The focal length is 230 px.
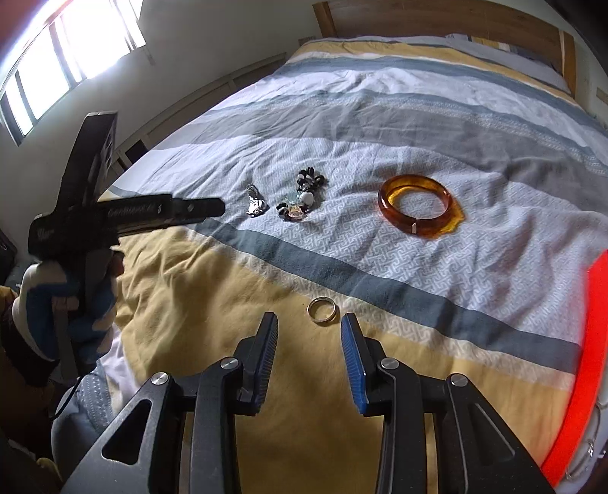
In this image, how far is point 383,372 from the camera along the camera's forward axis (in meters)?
0.074

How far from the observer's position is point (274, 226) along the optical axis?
227 mm

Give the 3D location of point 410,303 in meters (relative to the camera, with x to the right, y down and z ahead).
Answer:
(0.071, 0.031, 0.151)

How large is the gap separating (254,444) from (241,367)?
9.4 centimetres

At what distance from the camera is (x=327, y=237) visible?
201 mm

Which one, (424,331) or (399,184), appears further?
(399,184)

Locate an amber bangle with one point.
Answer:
(418, 207)

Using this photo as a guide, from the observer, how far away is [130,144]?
3.063ft

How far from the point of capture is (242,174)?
11.91 inches

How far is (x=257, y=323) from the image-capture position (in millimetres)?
171

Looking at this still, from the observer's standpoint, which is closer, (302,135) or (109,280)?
(109,280)

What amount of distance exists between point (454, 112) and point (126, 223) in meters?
0.480

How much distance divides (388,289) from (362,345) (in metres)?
0.078

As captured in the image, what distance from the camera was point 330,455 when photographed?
0.342 feet

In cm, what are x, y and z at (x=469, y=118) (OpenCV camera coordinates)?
(27.3, -24.0, 27.5)

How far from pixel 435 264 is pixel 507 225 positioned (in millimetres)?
95

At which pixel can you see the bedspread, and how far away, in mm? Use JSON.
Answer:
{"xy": [213, 288], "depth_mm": 203}

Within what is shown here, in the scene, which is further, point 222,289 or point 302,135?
point 302,135

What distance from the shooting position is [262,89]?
0.722 metres
